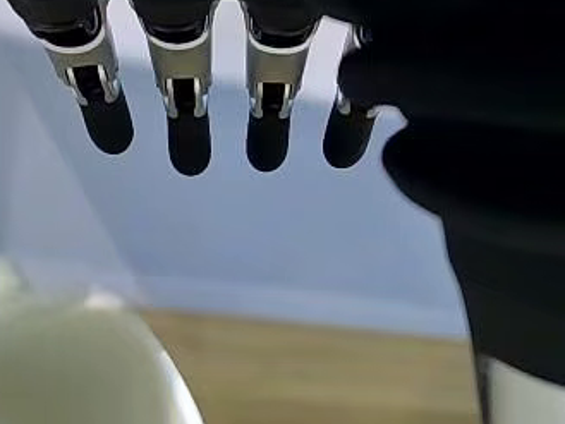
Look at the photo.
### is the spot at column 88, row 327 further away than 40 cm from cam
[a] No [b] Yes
a

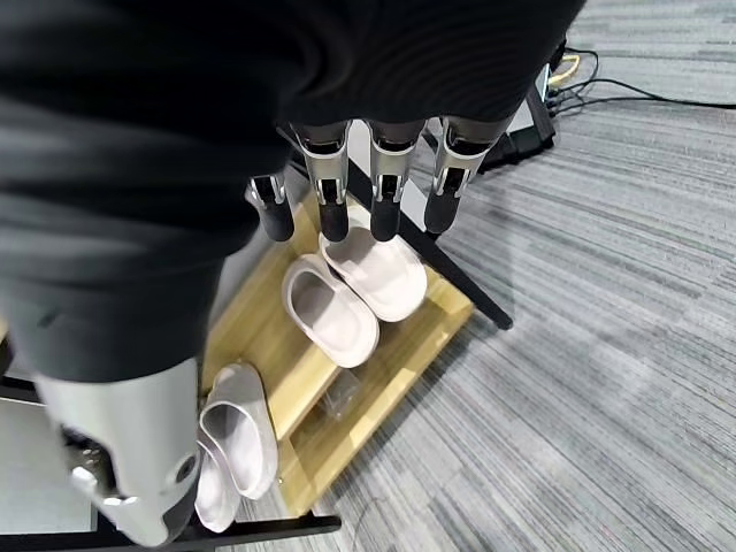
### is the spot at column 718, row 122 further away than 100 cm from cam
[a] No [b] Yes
a

